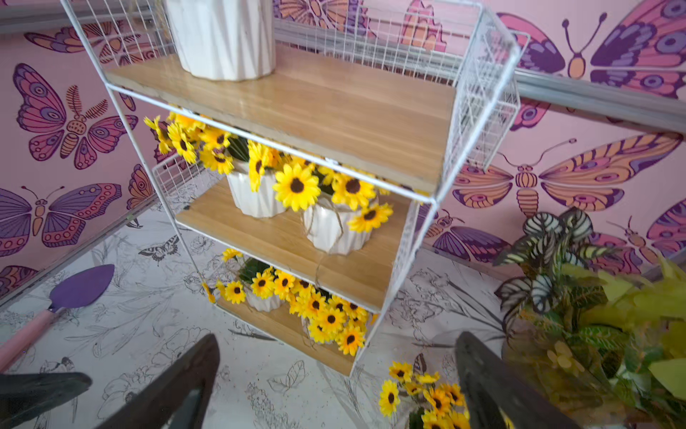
In the wrist camera view, aligning the jaws with the rack seen at 401,111 takes a move of 5.5 cm to the right and 6.6 cm up.
Measured against the claw, the shelved pot seen at 222,31 lies left.
To be level with the rack seen at 401,111, the gripper must still advance 16.3 cm.
The up/down move of the end effector in its own frame that lines it up with the shelved pot seen at 222,31 is 12.2 cm up.
From the look of it, the shelved pot seen at 222,31 is 19.5 cm from the camera.
